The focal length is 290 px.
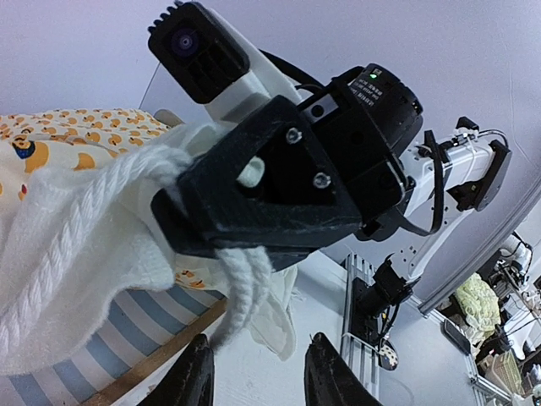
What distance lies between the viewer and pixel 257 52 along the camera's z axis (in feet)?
0.475

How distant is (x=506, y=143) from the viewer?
0.289 meters

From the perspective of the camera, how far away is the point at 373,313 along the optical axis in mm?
565

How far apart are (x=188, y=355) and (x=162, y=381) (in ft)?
0.045

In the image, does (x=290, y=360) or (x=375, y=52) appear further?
(x=375, y=52)

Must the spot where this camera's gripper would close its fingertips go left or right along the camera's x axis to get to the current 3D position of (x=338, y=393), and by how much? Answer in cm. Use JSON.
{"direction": "right", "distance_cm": 1.9}

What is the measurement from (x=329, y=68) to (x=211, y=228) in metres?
0.665

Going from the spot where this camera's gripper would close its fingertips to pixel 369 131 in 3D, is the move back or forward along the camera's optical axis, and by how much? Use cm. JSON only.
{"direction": "forward", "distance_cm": 3.3}

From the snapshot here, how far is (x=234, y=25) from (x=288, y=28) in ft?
0.472

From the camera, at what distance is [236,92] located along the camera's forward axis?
0.140m

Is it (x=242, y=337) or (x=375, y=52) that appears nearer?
(x=242, y=337)

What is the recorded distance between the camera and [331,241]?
0.113 m

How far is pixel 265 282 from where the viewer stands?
83 millimetres

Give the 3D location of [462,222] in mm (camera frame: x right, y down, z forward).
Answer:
(545, 64, 660)

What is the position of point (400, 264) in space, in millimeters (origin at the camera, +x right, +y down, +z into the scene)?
(263, 126, 505)

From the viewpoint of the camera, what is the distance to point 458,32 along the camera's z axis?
49.5 cm

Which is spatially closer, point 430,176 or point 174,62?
point 174,62

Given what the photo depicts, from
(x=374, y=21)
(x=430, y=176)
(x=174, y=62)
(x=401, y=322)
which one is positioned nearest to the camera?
(x=174, y=62)

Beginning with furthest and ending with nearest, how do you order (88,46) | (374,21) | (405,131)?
(374,21)
(88,46)
(405,131)

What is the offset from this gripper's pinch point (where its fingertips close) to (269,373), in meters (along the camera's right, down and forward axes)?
(0.009, 0.201, 0.274)

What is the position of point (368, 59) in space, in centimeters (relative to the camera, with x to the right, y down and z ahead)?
(24.3, -32.4, 59.1)

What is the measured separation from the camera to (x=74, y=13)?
1.252ft

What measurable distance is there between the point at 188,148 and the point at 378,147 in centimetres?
8.7

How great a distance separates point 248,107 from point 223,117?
14 millimetres

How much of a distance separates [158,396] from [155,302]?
263mm

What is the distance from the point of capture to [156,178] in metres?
0.067

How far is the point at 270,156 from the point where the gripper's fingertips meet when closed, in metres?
0.074
